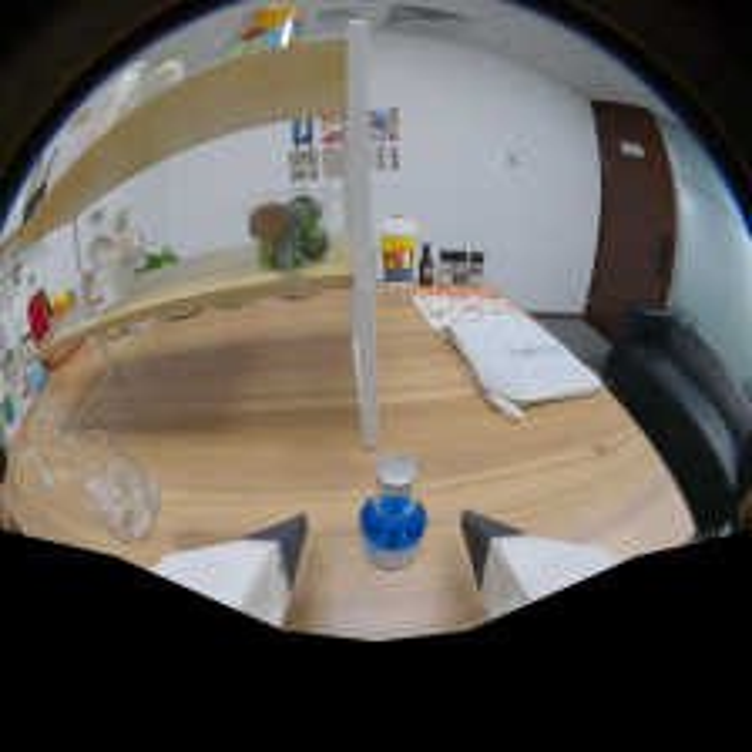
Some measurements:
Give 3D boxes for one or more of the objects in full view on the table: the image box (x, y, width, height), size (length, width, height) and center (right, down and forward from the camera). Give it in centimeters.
blue liquid bottle: [359, 453, 67, 118], [3.6, 2.8, 10.1], [1.0, 8.7, 15.0] cm

